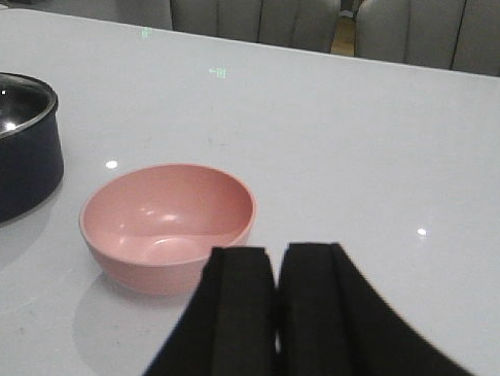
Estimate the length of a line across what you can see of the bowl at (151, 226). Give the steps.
Physical span ≈ 13.1 cm
Opposite edges: (106, 273), (222, 171)
Apparent span = √((222 - 106)² + (273 - 171)²) = 154 px
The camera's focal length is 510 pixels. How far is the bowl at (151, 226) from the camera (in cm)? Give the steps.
Distance from the camera = focal length · physical span / apparent span = 510 · 13.1 / 154 = 43.4 cm
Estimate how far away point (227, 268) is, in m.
0.101
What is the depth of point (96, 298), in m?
0.392
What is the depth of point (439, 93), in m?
0.776
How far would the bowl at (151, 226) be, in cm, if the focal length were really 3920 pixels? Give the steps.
Distance from the camera = focal length · physical span / apparent span = 3920 · 13.1 / 154 = 333.5 cm
